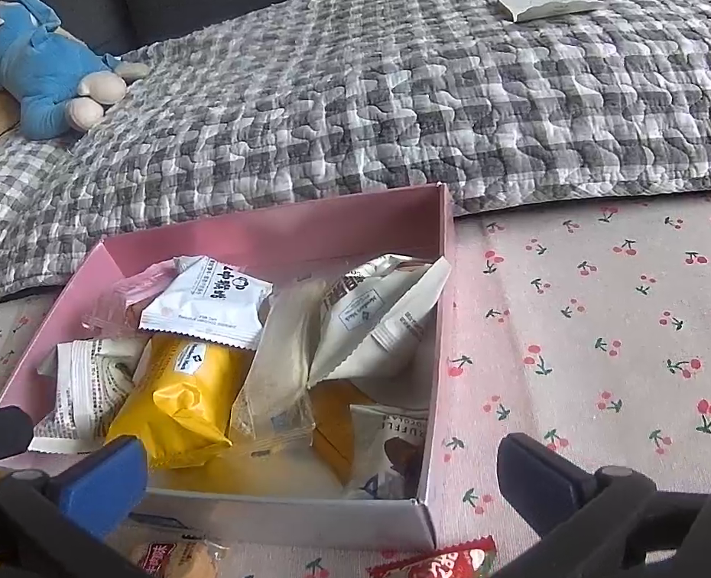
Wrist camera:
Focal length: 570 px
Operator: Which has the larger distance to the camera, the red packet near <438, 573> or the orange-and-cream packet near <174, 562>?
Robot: orange-and-cream packet
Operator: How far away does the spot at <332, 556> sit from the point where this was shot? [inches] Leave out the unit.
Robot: 8.7
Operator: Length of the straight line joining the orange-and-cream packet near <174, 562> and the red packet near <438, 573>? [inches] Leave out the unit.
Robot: 4.4
